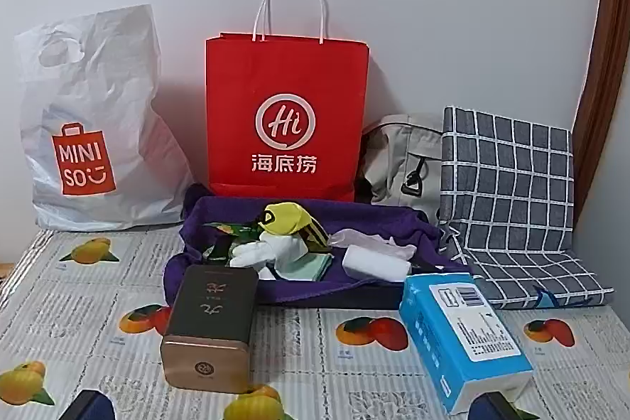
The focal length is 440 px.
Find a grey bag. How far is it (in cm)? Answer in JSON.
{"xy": [398, 164], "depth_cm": 66.0}
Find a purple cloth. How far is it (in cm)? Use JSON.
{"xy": [403, 225], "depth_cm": 63.1}
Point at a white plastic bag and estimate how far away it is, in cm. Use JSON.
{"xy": [106, 164], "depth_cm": 53.0}
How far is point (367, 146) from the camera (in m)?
0.700
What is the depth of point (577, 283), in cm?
55.3
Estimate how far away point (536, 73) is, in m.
0.665
